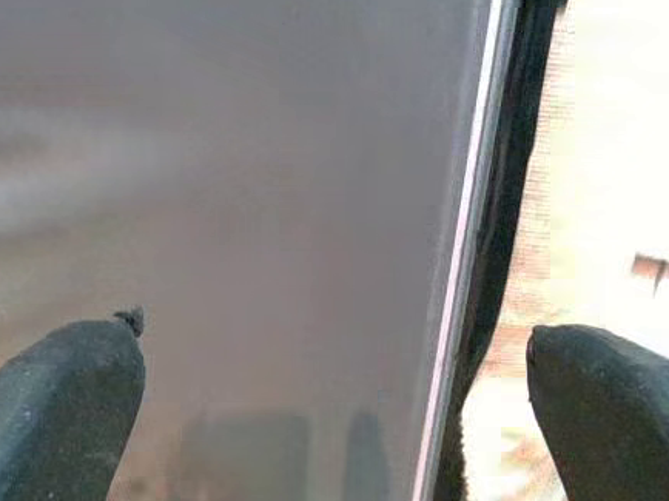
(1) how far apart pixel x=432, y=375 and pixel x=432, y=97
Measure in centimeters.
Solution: 9.0 centimetres.
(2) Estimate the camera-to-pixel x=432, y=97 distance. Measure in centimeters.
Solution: 18.6 centimetres.
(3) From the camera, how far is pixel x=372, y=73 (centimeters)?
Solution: 19.4 centimetres.
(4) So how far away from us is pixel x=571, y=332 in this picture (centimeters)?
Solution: 9.1 centimetres.
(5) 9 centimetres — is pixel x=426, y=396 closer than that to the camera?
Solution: No.
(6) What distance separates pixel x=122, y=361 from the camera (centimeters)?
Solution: 8.4 centimetres.
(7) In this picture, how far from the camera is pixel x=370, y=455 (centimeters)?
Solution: 23.3 centimetres.
